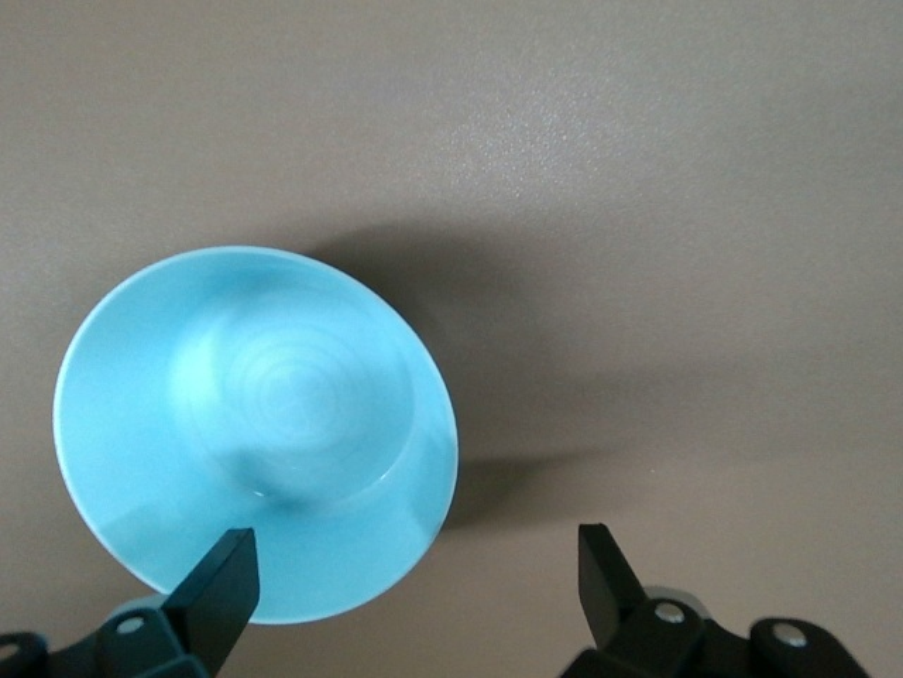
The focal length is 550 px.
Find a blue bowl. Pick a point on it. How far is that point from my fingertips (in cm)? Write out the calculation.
Where the fingertips would meet: at (419, 540), depth ≈ 16.4 cm
Blue bowl: at (254, 431), depth ≈ 20.0 cm
Forward = object depth - fingertip depth = 20.0 - 16.4 = 3.6 cm
Right of the fingertips ≈ -6.3 cm
Down from the fingertips ≈ -2.7 cm
Distance = √(forward² + right² + down²) = √(3.6² + (-6.3)² + (-2.7)²) = 7.7 cm
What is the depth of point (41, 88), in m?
0.180
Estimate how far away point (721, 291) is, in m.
0.189
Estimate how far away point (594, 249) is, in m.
0.187
